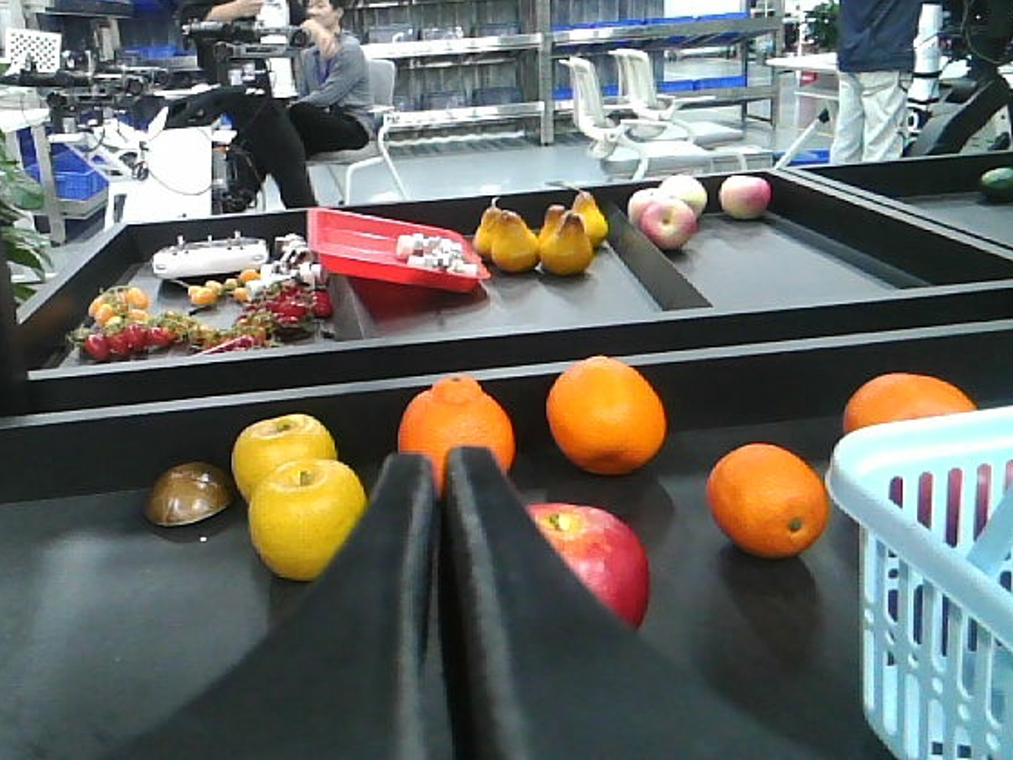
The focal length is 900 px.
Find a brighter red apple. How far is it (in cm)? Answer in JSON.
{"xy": [597, 558], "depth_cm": 50.3}
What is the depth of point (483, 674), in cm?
7.7
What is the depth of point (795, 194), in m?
1.470
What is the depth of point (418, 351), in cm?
87.0
